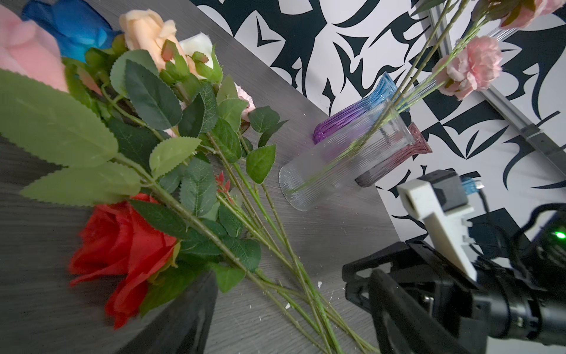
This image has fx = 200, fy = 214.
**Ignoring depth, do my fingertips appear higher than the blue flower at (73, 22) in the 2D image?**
No.

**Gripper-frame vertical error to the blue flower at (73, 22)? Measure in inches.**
4.4 in up.

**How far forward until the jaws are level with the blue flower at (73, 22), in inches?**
4.5 in.

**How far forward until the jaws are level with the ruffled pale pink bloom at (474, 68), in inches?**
9.0 in.

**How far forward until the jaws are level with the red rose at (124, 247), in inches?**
0.8 in.

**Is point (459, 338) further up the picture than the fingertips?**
No.

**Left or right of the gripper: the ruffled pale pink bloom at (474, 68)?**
Right.

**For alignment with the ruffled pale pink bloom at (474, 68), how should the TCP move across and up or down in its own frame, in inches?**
9.9 in right and 3.2 in up.

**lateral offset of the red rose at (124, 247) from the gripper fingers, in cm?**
9.3 cm left.

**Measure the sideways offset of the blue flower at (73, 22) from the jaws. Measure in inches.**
6.1 in left.

